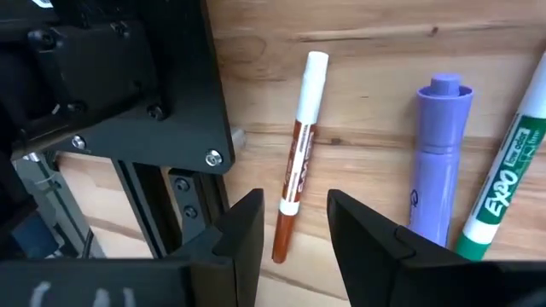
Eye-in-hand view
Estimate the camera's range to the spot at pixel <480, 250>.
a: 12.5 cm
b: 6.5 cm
a
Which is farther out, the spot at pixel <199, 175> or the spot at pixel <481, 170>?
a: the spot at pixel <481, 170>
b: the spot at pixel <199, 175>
b
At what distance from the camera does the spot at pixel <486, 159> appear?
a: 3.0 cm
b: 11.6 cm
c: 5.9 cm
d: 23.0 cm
b
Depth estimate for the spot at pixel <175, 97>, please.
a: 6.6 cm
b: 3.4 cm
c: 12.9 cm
c
